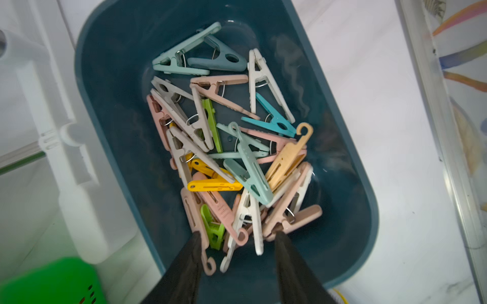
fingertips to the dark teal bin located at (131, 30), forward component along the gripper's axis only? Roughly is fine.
~10 centimetres.
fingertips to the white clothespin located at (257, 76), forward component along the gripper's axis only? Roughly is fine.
~11 centimetres.
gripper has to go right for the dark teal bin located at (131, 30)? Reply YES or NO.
NO.
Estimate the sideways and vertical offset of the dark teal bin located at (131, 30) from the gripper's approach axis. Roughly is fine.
Left by 9 centimetres, then up by 11 centimetres.
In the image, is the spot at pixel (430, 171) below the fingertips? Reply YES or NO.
NO.
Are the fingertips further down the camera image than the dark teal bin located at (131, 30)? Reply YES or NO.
YES.
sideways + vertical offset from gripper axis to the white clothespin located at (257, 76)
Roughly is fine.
Right by 2 centimetres, then up by 7 centimetres.
